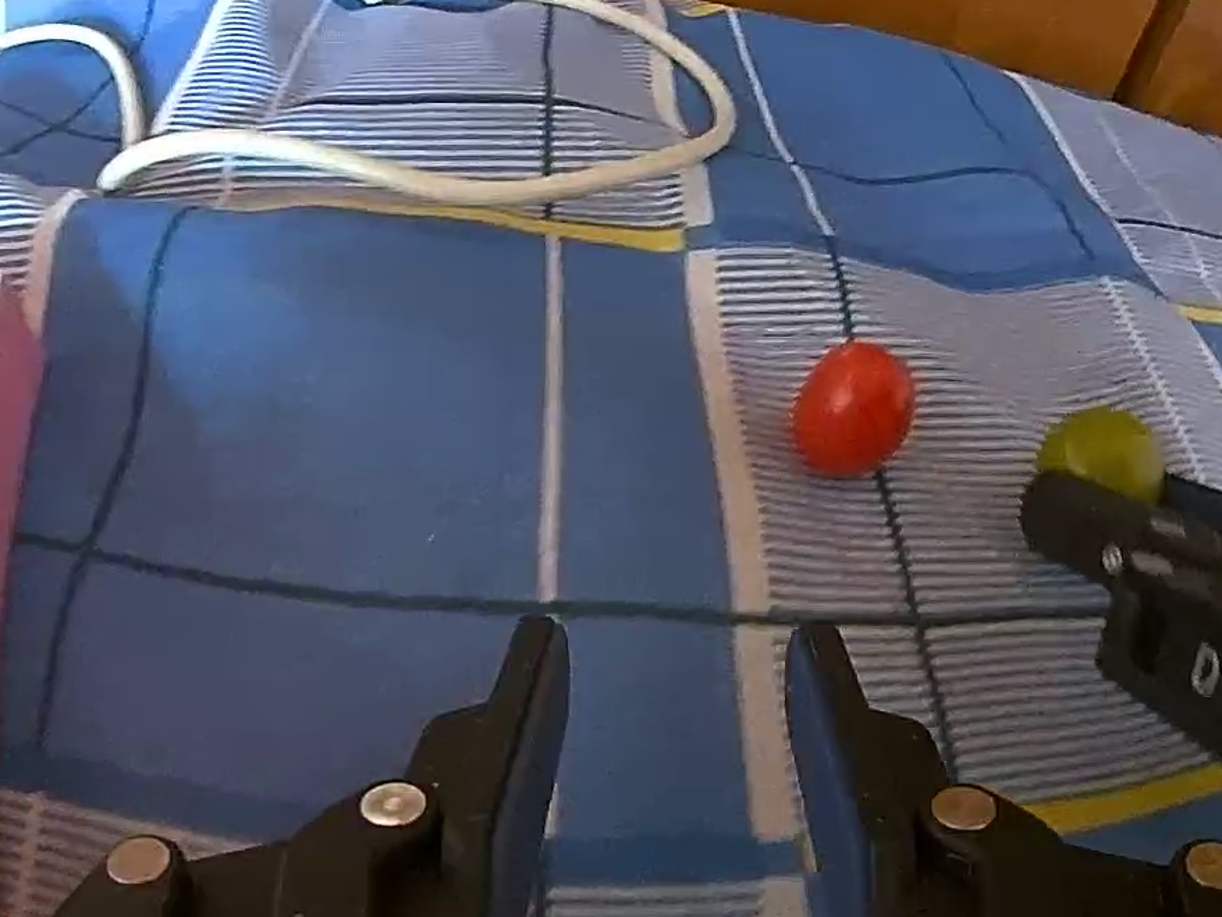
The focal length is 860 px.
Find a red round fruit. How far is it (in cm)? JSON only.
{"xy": [853, 405], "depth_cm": 17.9}
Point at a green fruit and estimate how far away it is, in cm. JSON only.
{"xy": [1108, 448], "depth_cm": 17.7}
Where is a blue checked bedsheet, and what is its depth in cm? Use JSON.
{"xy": [350, 430], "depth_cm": 17.1}
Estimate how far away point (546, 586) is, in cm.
16.0
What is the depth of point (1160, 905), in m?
0.062
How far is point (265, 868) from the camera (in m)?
0.073
